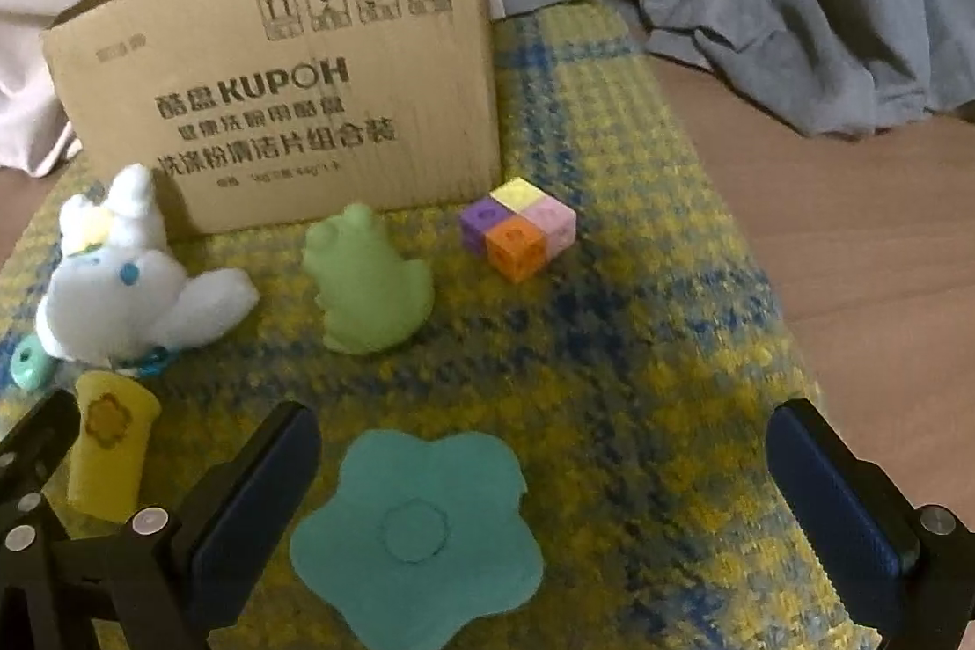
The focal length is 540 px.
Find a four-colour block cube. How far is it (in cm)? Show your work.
Location: (516, 226)
Opposite edges: (481, 198), (556, 256)
Span in the image = √((556 − 481)² + (256 − 198)²) = 95 px
True span ≈ 4.5 cm
Depth = focal length × true span / span in the image = 540 × 4.5 / 95 = 25.6 cm
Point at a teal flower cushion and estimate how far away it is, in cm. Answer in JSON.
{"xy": [419, 547], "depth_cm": 13.9}
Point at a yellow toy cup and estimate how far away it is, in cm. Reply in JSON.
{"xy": [120, 408], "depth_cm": 16.3}
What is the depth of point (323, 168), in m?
0.254
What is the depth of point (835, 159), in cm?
32.1
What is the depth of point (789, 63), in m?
0.349
